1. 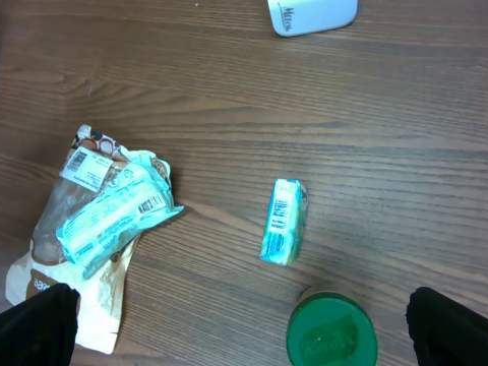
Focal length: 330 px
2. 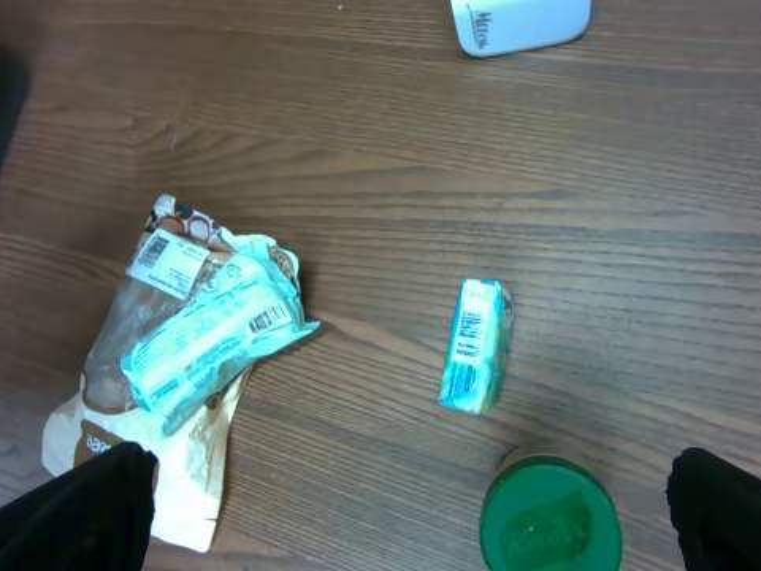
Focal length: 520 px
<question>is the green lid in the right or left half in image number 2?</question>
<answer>Right</answer>
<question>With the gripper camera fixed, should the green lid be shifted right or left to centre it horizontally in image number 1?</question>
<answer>Left</answer>
